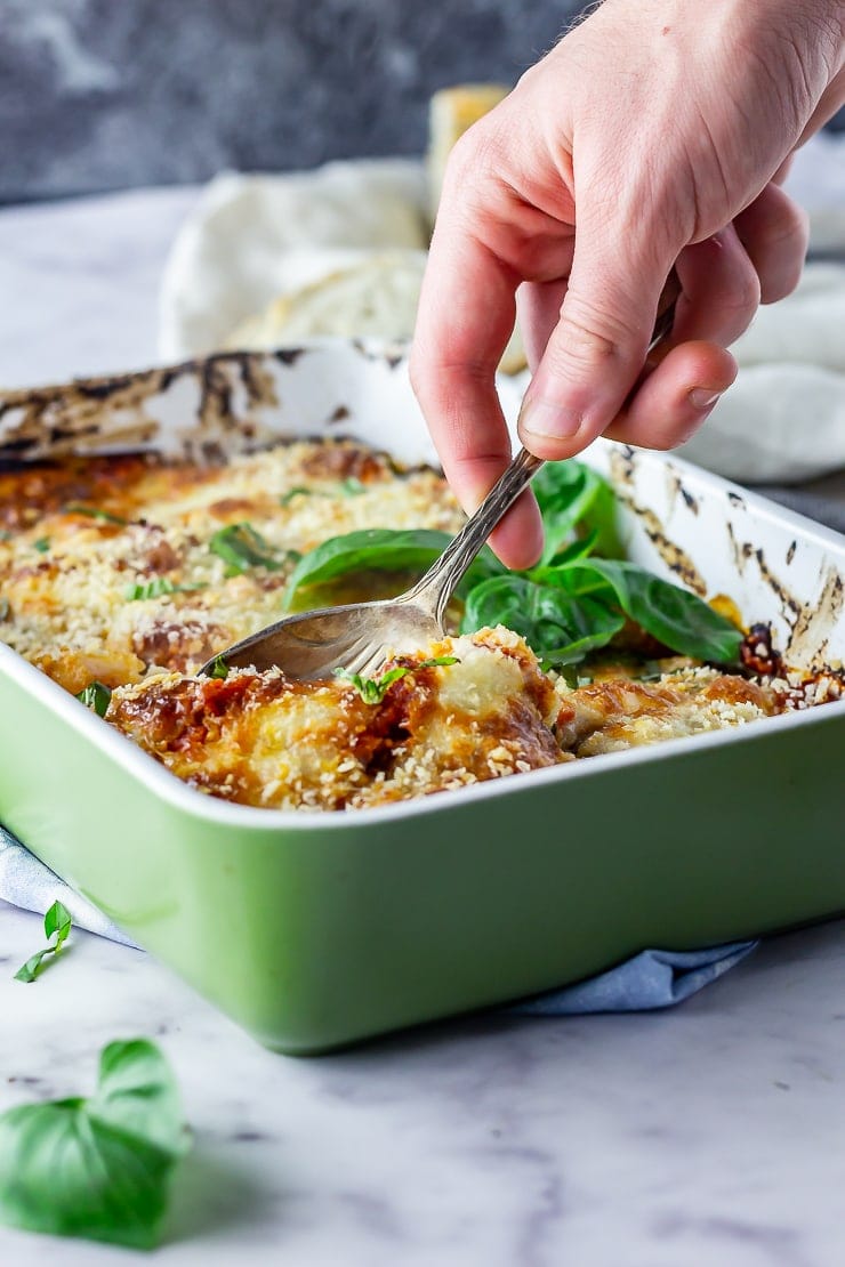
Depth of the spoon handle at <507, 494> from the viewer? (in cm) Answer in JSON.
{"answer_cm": 62.5}
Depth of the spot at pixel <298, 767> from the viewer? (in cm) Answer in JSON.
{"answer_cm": 55.2}
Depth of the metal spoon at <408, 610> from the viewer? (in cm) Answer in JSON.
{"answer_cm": 62.3}
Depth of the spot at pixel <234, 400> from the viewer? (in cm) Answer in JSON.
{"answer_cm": 84.0}
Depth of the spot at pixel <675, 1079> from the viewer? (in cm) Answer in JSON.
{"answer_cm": 53.5}
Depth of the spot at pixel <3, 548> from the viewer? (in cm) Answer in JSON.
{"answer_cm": 75.1}
